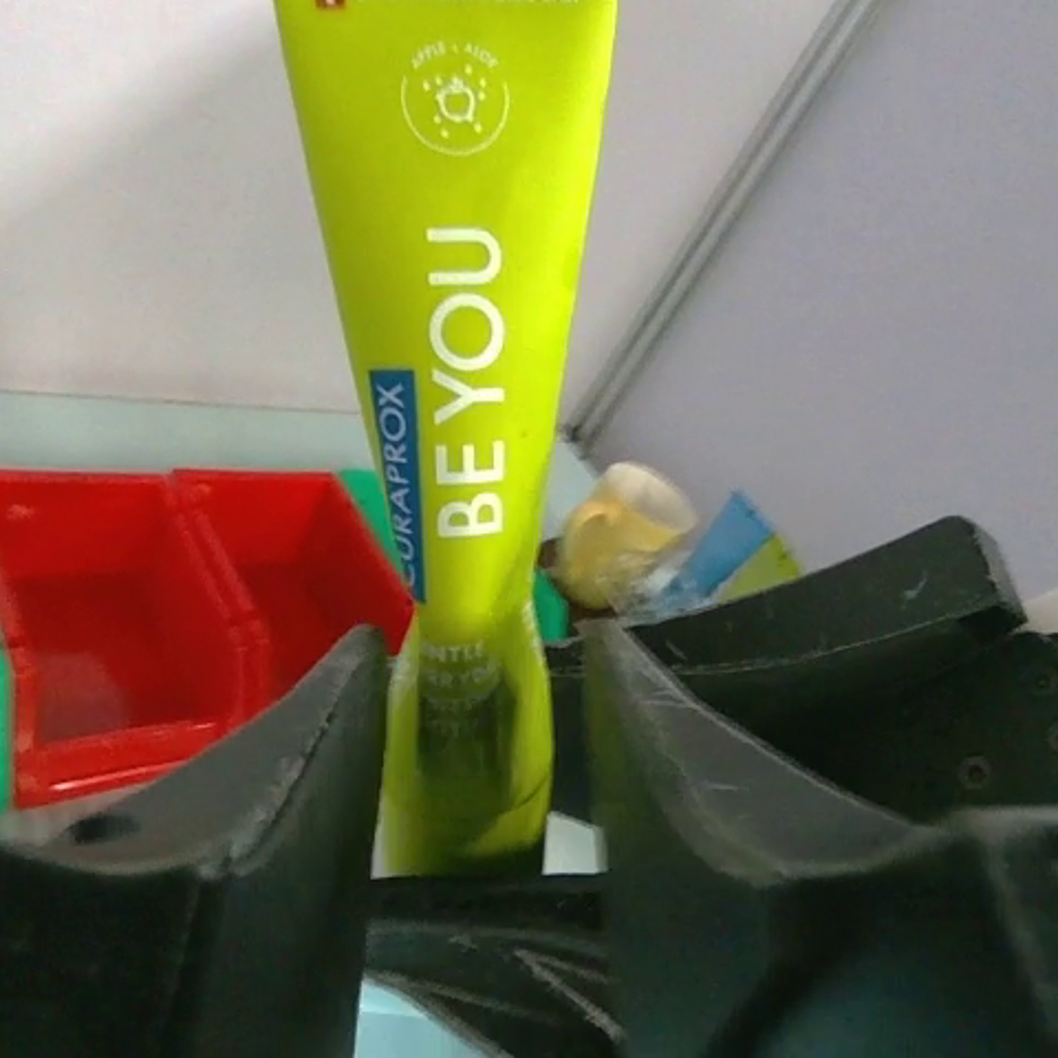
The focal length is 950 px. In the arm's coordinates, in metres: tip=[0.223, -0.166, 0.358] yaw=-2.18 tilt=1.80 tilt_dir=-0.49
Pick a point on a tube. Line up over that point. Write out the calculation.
Tube: at (446, 89)
Spot straight below the gripper: (486, 651)
Offset right in the image ≈ -0.039 m
Offset up in the image ≈ 0.014 m
Image right, in the arm's axes = (cos(yaw), sin(yaw)) = (cos(-2.18), sin(-2.18)) = (-0.572, -0.820)
Image up, in the arm's axes = (-sin(yaw), cos(yaw)) = (0.820, -0.572)
Move = offset right × image right + offset up × image up = -0.039 × (-0.572, -0.820) + 0.014 × (0.820, -0.572) = (0.034, 0.024) m
New position = tip + move = (0.223, -0.166) + (0.034, 0.024) = (0.257, -0.142) m
Distance to move = √(0.034² + 0.024²) = 0.042 m
Lined up already (within 0.02 m)? 0.042 ≥ 0.02, so no
